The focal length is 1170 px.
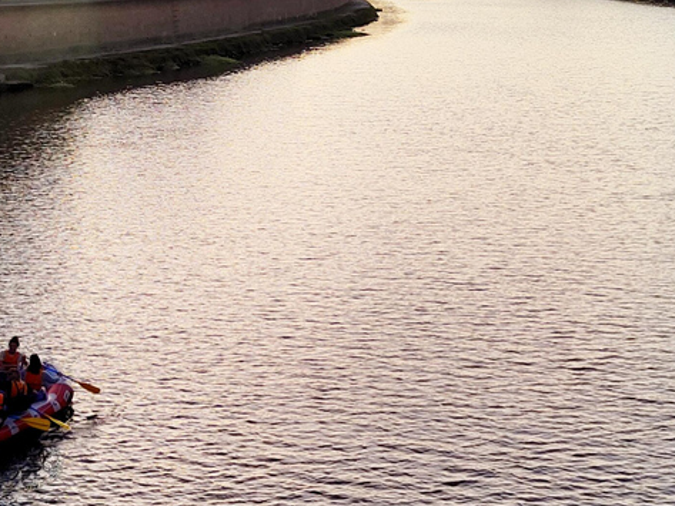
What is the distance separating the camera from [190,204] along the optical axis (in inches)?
1454

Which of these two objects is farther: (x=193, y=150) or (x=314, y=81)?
(x=314, y=81)

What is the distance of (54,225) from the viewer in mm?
33658

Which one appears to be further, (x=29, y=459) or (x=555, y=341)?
(x=555, y=341)

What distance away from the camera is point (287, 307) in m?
27.5

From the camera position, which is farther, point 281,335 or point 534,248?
point 534,248

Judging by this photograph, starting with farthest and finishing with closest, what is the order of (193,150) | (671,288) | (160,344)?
(193,150) > (671,288) > (160,344)

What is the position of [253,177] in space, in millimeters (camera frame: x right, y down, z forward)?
(-2952, -2651, 40999)

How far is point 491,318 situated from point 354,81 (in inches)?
1607

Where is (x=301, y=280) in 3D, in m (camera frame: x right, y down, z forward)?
(-0.90, 0.68, 29.46)

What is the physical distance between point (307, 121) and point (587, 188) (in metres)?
16.0

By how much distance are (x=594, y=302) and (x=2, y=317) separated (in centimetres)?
1402

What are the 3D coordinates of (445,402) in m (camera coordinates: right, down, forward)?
(2.09, 2.89, 22.66)

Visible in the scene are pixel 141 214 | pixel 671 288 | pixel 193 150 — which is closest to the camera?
pixel 671 288

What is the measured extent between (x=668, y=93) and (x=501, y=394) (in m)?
43.6

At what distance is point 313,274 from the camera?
2993 centimetres

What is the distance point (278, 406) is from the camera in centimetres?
2217

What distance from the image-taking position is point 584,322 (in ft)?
89.9

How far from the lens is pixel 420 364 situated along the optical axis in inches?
964

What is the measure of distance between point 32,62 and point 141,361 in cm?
4092

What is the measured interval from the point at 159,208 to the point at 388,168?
992 cm

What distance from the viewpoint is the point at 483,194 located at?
39.1 meters

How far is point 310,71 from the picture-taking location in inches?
2799
